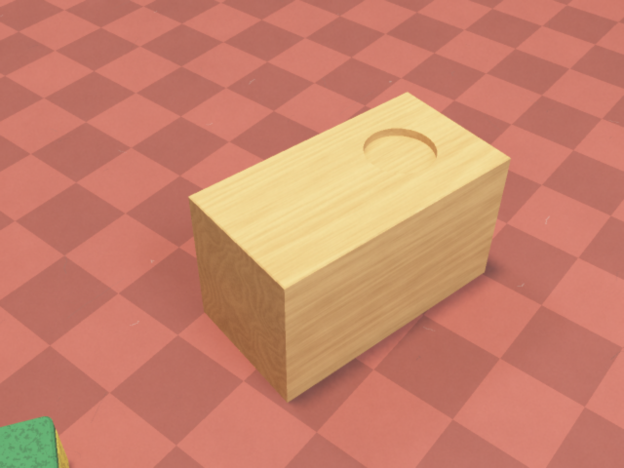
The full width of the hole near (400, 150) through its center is 3.1 centimetres.
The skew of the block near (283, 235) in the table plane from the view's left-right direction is 39°.
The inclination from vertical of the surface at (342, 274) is 0°.
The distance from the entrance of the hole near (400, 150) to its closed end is 0.4 centimetres.
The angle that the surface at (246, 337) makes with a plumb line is 0°.
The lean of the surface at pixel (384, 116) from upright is 90°.
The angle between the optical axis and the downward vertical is 46°.
